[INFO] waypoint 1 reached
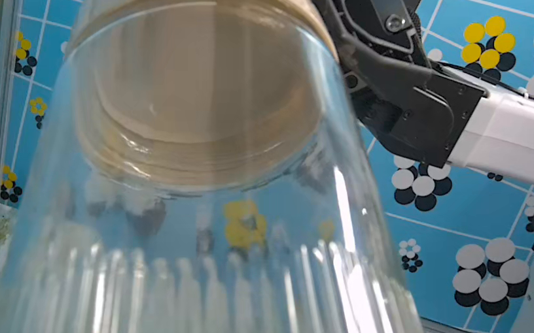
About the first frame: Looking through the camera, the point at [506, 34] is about 681 mm away.
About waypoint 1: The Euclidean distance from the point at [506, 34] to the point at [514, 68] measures 51 mm.
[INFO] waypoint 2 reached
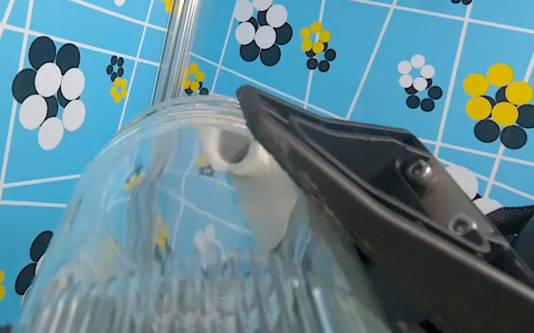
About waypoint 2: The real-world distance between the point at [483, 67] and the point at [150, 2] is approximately 479 mm.
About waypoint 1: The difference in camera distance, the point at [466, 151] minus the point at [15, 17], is -313 mm.
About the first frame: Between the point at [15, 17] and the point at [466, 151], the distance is 658 mm.
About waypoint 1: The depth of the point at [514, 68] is 702 mm.
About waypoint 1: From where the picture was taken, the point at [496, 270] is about 843 mm away.
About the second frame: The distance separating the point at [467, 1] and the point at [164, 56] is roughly 454 mm.
